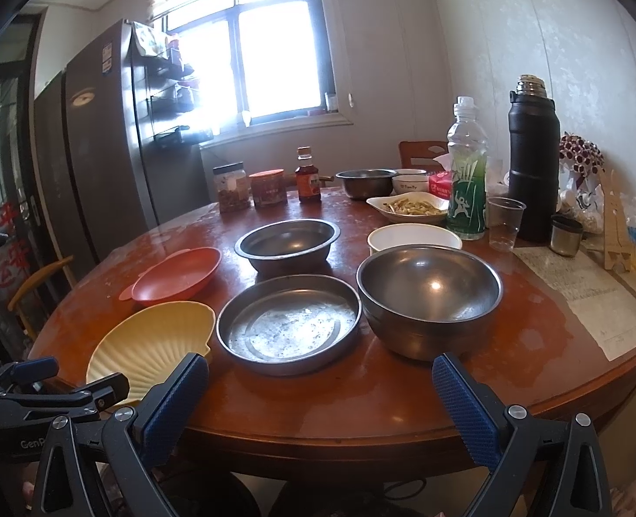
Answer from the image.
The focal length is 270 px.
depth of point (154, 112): 98 centimetres
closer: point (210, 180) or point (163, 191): point (163, 191)
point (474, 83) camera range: 96 centimetres
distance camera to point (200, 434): 15 centimetres
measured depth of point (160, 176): 108 centimetres
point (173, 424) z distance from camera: 7 centimetres
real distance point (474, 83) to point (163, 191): 162 centimetres
